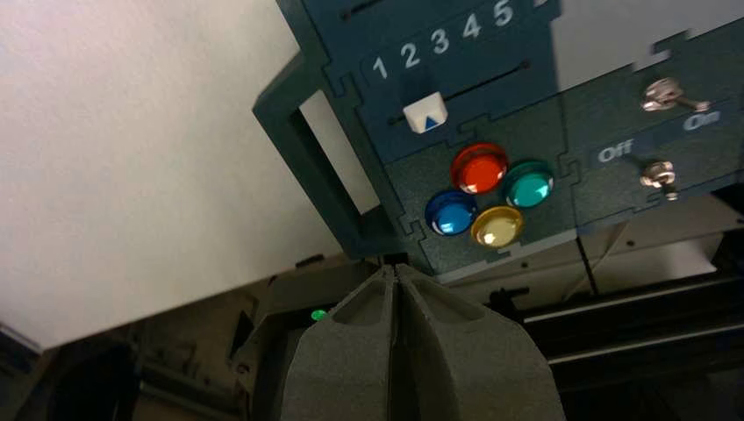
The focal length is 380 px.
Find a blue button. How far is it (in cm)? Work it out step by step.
Location: (451, 213)
Edge pixels: (425, 212), (476, 212)
Span in pixels = 476 - 425 = 51 px
Actual span ≈ 3.2 cm
Depth = focal length · actual span / span in pixels = 380 · 3.2 / 51 = 23.8 cm
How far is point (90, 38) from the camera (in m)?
0.245
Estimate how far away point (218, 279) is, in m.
0.386
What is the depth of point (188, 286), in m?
0.388
